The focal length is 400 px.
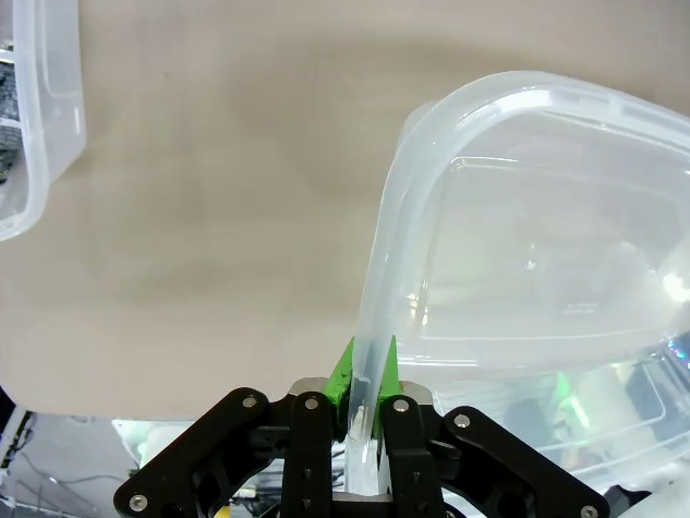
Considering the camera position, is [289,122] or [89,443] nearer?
[289,122]

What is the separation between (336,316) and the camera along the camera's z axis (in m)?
0.342

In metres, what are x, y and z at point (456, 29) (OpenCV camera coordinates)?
(0.078, -0.160, 0.237)

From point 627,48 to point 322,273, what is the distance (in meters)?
0.339

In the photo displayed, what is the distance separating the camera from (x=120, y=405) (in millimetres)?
368

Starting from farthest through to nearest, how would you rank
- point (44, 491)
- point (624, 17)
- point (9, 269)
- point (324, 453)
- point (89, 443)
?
point (44, 491) → point (89, 443) → point (9, 269) → point (624, 17) → point (324, 453)

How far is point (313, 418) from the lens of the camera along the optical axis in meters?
0.101

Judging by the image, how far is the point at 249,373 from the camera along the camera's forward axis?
36.2 centimetres

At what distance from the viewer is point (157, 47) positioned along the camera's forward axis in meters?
0.219

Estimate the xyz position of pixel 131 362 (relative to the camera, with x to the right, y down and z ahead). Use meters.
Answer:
(-0.210, 0.101, 0.341)

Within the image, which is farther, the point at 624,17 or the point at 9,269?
the point at 9,269

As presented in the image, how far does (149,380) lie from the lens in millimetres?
354

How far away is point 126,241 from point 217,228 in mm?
78

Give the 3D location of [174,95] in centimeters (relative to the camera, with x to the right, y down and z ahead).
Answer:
(-11.6, -11.2, 23.7)

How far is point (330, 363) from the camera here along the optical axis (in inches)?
14.51

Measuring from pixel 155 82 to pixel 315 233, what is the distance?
0.164 metres

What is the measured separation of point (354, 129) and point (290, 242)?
99 millimetres

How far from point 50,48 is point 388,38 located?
0.247m

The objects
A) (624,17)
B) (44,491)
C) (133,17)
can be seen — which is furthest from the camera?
(44,491)

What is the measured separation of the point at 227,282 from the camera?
312 millimetres

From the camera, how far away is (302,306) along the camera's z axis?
332 millimetres

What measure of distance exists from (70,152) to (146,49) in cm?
9.8

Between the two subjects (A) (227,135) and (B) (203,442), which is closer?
(B) (203,442)
